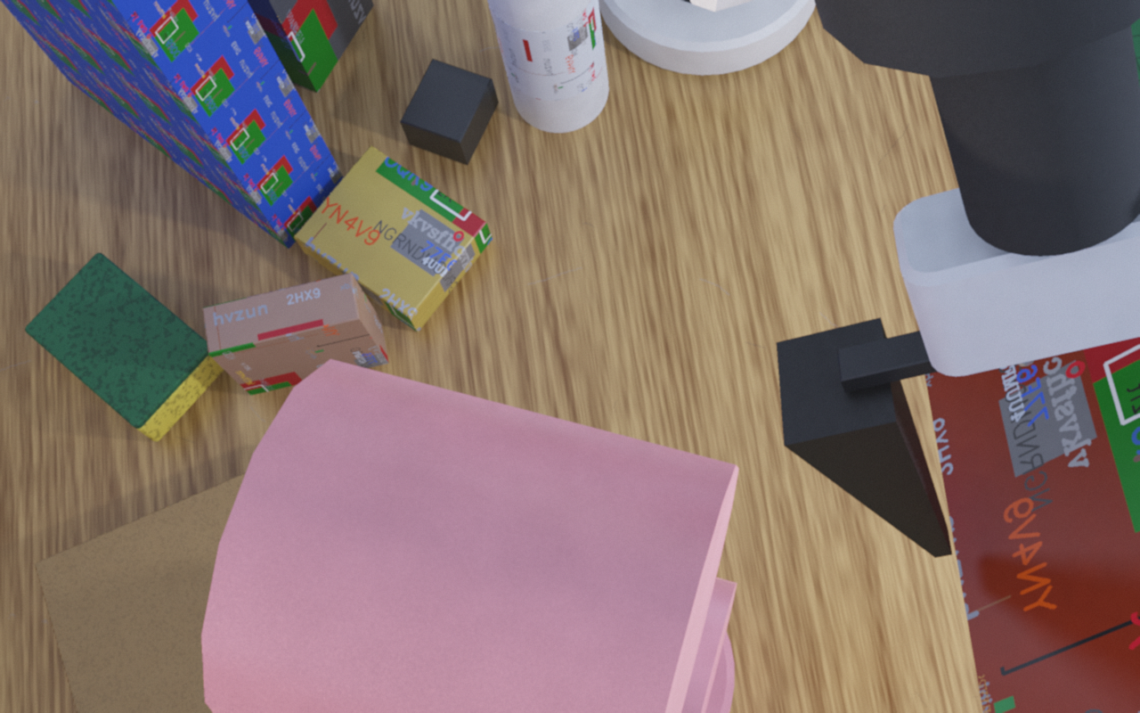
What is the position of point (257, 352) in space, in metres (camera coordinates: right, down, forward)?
(-0.171, -0.002, 0.764)

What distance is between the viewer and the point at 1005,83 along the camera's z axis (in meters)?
0.302

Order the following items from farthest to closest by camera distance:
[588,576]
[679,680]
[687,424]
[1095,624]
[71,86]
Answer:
[71,86], [687,424], [1095,624], [679,680], [588,576]

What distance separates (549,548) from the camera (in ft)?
0.961

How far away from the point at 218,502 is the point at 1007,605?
0.469m

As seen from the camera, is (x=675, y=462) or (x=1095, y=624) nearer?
(x=675, y=462)

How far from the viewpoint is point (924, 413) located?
2.568ft

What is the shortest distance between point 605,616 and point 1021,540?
0.699ft

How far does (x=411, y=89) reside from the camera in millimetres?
880

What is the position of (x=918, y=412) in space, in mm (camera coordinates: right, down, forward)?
(196, 31, 783)

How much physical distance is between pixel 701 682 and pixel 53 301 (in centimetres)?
45.6

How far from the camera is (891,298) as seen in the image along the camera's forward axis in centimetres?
80.6

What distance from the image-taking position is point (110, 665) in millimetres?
747

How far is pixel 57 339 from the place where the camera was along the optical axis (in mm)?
808

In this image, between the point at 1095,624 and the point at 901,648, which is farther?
the point at 901,648

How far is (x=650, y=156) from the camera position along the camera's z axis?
850 millimetres

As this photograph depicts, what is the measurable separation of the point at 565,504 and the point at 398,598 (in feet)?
0.133
